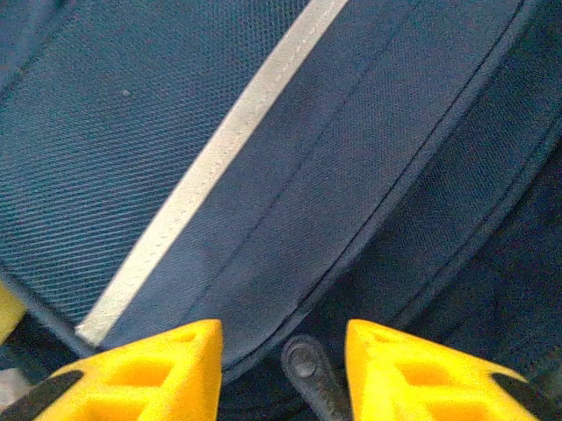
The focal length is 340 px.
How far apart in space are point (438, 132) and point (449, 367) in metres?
0.069

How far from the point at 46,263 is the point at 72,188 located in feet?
0.104

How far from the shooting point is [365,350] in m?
0.074

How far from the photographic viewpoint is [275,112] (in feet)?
0.390

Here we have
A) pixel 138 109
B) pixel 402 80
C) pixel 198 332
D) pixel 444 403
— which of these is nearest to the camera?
pixel 444 403

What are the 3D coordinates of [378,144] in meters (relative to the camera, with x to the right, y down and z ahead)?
(0.030, -0.020, 0.110)

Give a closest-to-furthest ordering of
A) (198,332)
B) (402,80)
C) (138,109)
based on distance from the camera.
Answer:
(198,332)
(402,80)
(138,109)

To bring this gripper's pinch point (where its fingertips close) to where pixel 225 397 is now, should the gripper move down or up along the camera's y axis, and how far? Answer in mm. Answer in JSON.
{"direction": "down", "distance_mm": 36}

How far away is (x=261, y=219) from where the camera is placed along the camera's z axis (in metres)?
0.117

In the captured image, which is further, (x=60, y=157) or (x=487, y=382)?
(x=60, y=157)

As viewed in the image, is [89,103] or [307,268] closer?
[307,268]

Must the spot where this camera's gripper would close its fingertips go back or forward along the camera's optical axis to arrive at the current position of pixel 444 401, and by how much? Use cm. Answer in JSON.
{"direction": "back", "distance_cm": 3.6}

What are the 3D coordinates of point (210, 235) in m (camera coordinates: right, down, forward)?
(-0.026, 0.010, 0.122)

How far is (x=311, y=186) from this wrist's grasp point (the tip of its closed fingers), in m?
0.048

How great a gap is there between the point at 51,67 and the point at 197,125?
7.5cm

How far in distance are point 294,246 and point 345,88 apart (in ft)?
0.183

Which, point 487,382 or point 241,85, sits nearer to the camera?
point 487,382

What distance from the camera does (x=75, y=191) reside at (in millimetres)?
137

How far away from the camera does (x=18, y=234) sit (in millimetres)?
139

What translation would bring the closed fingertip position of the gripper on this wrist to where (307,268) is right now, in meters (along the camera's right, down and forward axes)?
(0.007, -0.015, 0.019)

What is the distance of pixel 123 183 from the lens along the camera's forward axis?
13.3cm

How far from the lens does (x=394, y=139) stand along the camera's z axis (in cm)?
10.9

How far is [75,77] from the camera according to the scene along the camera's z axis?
142 mm

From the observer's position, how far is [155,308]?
0.126 meters

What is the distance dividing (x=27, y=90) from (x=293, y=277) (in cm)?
13.9

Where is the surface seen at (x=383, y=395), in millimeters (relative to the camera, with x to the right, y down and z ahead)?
(18, 35, 63)

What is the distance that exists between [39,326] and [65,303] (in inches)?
1.64
